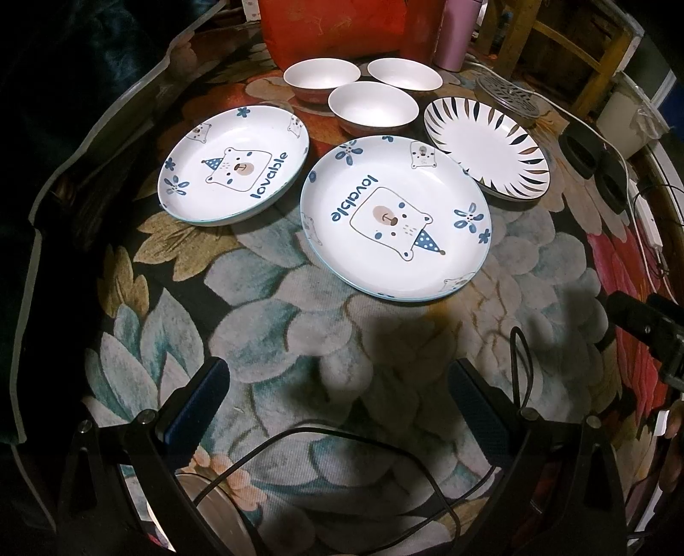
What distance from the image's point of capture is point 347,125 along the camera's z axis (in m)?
0.258

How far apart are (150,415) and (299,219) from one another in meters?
0.231

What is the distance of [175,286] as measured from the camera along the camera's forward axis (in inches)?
9.52

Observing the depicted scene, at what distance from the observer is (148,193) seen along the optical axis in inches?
11.00

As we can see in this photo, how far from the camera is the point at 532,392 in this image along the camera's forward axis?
0.209 metres

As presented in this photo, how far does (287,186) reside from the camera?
23.8cm

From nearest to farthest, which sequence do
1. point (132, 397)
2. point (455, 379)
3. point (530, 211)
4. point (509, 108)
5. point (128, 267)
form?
point (455, 379), point (132, 397), point (128, 267), point (530, 211), point (509, 108)

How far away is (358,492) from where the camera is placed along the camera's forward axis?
185 millimetres

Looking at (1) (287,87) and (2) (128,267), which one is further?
(1) (287,87)

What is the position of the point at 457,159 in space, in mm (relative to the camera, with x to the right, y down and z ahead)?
(149, -160, 286)

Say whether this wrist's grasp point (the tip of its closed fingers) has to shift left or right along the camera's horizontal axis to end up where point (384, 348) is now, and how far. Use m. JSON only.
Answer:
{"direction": "right", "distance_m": 0.039}

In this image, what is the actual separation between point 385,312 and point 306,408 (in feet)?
0.365

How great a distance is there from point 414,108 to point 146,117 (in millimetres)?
469

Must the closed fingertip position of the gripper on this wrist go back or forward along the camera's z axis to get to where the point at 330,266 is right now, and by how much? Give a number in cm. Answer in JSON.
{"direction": "forward", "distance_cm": 8.0}

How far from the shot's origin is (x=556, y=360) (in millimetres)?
218

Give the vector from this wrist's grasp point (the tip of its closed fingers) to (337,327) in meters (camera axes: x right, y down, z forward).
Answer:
(-0.003, 0.003, 0.102)

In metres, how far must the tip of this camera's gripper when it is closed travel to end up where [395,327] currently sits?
0.114

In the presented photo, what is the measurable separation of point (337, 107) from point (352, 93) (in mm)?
40

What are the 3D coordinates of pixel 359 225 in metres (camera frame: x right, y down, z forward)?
(0.018, -0.059, 0.253)

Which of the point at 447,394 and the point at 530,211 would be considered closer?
the point at 447,394

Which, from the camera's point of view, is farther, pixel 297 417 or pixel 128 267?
pixel 128 267

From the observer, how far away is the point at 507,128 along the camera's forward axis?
300 mm

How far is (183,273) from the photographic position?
0.807 feet

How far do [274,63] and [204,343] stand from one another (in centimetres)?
52.6

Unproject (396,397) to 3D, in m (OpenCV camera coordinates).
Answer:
(0.049, 0.099, 0.213)

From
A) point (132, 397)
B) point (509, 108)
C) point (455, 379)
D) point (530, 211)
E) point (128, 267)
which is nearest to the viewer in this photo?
point (455, 379)

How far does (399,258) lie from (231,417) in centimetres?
21.7
